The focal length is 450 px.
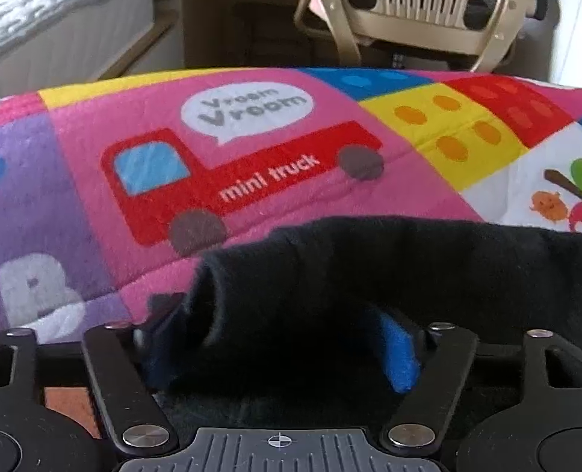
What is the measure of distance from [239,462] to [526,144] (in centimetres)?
32.6

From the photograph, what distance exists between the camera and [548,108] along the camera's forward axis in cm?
34.8

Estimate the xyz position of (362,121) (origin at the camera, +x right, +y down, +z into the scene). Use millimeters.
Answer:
(48, -75, 291)

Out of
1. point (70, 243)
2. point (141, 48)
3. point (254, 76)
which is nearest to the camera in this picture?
point (70, 243)

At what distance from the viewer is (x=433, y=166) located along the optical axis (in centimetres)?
27.0

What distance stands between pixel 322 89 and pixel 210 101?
84 millimetres

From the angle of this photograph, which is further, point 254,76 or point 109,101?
point 254,76

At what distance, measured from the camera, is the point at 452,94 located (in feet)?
1.11

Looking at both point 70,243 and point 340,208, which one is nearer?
point 70,243

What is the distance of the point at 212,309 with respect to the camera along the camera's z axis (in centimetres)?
13.0

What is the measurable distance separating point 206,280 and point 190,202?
103 millimetres

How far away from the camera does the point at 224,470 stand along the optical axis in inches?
2.22

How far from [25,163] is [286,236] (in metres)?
0.18

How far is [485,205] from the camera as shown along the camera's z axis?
10.15 inches

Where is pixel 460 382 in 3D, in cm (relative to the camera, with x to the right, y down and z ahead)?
(3.1, 2.8, 7.8)

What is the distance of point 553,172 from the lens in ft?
0.94

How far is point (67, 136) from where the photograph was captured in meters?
0.25

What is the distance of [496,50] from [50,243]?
0.89 m

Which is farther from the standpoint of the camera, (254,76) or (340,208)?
(254,76)

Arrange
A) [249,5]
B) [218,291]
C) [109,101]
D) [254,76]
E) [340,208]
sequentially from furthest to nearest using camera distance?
[249,5]
[254,76]
[109,101]
[340,208]
[218,291]

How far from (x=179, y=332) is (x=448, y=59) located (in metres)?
0.90

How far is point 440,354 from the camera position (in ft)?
0.30

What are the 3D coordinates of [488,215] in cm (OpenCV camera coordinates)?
(11.7, -1.1, 25.2)
